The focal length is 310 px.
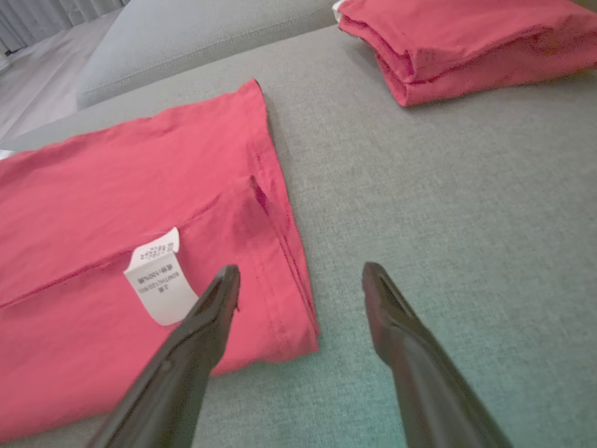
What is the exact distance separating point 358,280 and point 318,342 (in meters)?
0.04

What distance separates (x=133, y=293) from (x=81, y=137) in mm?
181

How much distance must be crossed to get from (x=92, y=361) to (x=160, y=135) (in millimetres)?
180

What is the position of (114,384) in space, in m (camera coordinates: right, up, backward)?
(-0.087, -0.075, -0.136)

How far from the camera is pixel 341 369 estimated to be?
0.13 m

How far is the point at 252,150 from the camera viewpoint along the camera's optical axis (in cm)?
20.4

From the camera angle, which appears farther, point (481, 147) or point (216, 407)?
point (481, 147)

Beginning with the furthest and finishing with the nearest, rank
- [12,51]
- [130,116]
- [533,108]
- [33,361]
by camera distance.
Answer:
[12,51] > [130,116] > [533,108] > [33,361]

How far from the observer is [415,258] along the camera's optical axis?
5.88 inches

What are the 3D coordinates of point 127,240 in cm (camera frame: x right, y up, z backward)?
(-10.8, -1.0, -19.0)

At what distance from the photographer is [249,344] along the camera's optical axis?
0.13 metres

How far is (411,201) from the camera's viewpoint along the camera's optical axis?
170 millimetres

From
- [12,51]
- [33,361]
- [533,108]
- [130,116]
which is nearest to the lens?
[33,361]

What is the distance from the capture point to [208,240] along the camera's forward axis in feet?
0.54

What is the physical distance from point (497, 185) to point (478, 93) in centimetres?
8.7

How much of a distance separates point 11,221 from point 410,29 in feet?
1.09

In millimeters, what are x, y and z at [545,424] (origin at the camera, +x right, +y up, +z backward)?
(88, -71, -101)

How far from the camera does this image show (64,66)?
214.0 cm

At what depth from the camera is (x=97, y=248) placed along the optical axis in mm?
191

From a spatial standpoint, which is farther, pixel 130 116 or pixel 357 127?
pixel 130 116

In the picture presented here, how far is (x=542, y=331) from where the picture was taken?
11.9 cm

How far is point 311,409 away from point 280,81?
263mm

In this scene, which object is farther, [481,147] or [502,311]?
[481,147]
